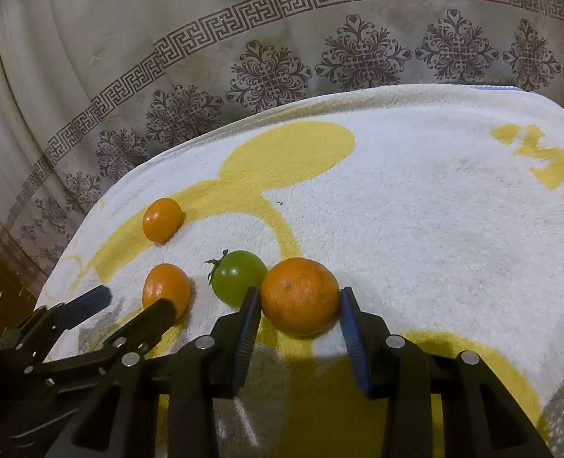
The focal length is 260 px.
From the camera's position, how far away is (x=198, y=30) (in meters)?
0.28

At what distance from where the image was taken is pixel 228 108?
15.21 inches

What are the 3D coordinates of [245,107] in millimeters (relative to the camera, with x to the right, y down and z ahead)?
(-63, -202, 388)

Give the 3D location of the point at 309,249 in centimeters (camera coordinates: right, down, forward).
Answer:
(1.7, 1.3, 16.0)

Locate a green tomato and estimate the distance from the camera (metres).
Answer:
(237, 277), 0.134 metres

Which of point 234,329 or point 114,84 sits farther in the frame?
point 114,84

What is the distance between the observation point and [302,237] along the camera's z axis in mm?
168

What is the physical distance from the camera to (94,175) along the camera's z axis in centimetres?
43.3

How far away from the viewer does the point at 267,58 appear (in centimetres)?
33.1

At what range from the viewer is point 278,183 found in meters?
0.22

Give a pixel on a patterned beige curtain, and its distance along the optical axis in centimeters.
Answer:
(301, 43), 29.9 centimeters

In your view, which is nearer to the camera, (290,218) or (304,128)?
(290,218)

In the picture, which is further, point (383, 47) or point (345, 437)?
point (383, 47)

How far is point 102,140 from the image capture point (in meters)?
0.44

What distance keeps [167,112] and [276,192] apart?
347mm

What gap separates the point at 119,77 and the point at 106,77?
0.03m

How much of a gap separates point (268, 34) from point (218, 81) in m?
0.11

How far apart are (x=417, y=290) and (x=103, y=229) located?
37.5cm

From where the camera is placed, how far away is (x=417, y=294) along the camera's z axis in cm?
11.3
